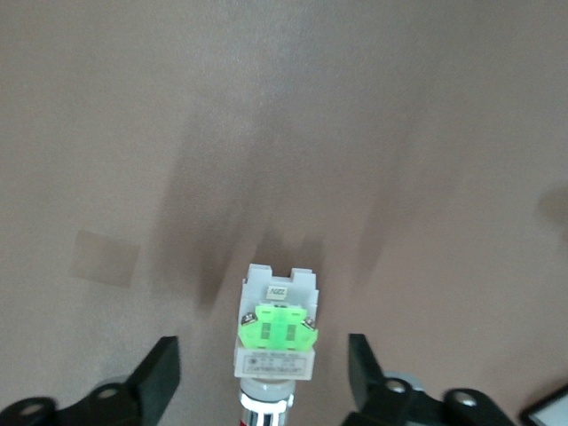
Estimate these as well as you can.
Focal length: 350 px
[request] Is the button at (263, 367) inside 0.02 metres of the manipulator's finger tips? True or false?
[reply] True.
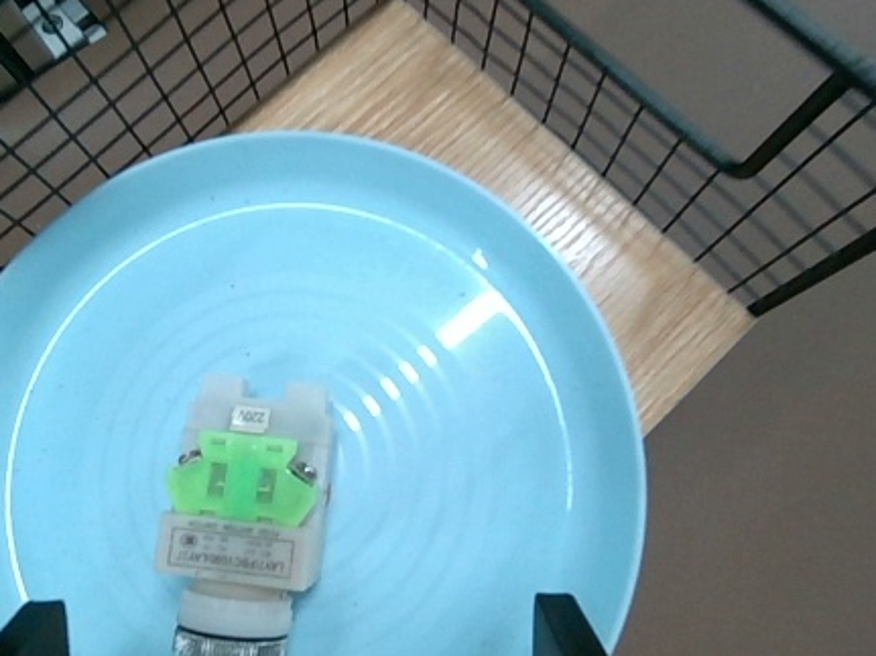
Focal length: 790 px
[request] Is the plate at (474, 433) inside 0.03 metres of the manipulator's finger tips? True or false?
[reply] False.
